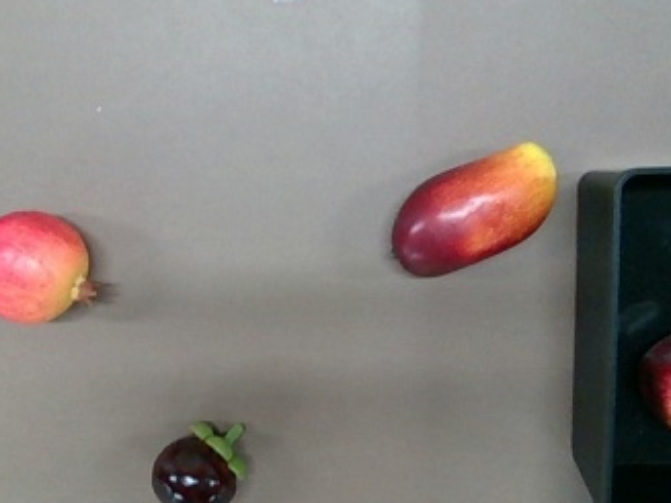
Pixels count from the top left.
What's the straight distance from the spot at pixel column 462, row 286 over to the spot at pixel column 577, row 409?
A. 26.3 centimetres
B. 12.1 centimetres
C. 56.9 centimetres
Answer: B.
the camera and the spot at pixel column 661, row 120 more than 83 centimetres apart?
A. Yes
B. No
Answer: B.
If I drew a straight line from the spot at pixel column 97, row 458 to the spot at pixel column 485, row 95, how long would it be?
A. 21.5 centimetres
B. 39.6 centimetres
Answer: B.
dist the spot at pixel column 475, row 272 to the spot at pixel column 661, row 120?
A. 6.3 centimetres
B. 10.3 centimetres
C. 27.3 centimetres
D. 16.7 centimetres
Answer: D.
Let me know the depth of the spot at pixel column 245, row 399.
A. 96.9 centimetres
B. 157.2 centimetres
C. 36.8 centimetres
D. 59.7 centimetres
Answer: D.
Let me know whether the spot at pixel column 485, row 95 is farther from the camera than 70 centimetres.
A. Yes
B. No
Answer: B.
